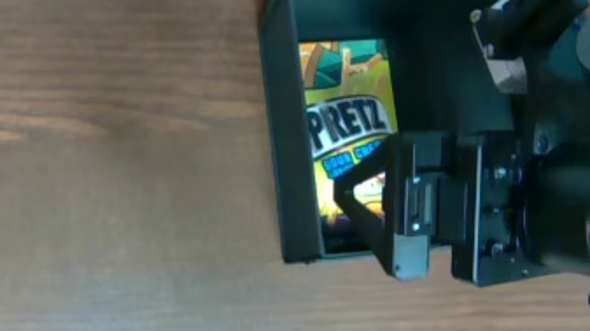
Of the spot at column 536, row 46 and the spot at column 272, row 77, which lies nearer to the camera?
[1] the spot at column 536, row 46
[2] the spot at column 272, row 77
1

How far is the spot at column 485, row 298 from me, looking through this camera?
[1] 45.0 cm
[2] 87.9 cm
1

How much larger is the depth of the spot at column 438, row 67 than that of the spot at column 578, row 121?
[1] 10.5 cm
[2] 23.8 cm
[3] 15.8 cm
3

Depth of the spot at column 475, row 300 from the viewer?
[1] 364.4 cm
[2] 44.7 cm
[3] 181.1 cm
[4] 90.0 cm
2

